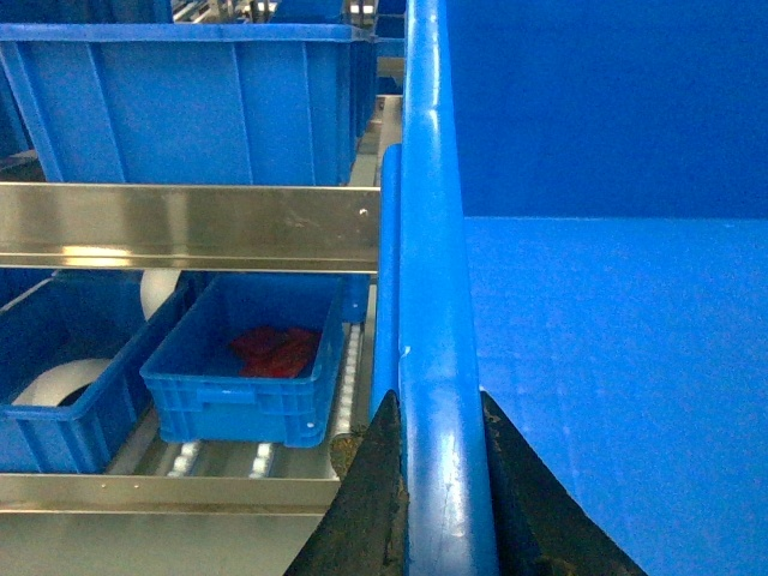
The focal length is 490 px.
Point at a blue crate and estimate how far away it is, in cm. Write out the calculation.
Location: (204, 402)
Opposite edges: (154, 353), (339, 362)
Apparent size = sqrt((339 - 154)^2 + (362 - 353)^2) = 185 px
Physical size ≈ 32.8 cm
Distance from the camera = focal length * physical size / apparent size = 490 * 32.8 / 185 = 86.9 cm
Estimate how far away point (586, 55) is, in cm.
22.5
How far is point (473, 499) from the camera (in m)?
0.07
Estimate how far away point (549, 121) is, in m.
0.26
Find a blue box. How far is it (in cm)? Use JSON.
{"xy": [67, 438], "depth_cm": 78.5}
